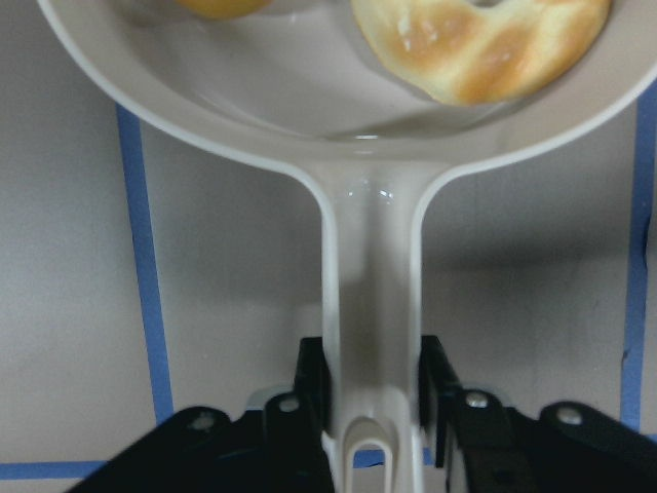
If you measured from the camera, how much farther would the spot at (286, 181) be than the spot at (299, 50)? Something like 3.3 cm.
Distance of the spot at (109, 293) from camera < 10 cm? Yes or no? No
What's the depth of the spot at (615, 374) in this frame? About 24.2 cm from the camera.
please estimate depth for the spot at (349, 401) The camera is 14.5 cm from the spot at (349, 401).
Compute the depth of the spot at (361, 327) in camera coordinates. Approximately 14.6 cm.
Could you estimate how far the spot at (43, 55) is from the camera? Close to 21.7 cm.
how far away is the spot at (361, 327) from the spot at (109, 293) approx 14.9 cm
